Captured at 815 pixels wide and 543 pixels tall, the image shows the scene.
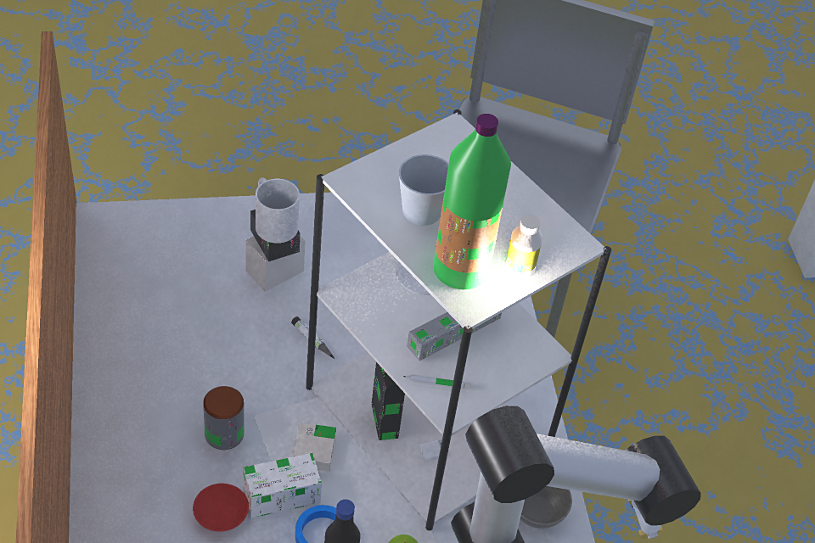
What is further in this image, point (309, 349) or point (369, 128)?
point (369, 128)

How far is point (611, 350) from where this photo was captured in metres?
3.636

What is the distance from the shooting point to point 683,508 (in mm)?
2175

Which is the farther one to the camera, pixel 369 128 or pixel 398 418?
pixel 369 128

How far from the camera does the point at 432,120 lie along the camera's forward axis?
4.172 metres

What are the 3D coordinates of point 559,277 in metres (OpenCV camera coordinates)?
(0.238, 0.010, 2.100)

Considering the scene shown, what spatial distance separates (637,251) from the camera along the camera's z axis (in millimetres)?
3885

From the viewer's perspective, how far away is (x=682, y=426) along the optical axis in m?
3.492

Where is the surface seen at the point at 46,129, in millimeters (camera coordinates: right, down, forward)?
(-641, -252, 2386)

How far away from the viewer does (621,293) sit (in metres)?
3.775

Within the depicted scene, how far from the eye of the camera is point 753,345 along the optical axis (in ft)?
12.110

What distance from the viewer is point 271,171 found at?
13.014ft

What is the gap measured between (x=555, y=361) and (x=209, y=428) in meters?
0.652

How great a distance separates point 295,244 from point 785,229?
1868 millimetres

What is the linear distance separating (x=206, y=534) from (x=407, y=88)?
216.2 centimetres

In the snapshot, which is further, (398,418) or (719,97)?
(719,97)

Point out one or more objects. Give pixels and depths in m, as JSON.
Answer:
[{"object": "can", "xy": [223, 417], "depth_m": 2.443}, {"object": "box", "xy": [282, 484], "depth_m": 2.403}]

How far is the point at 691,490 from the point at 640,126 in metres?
2.271
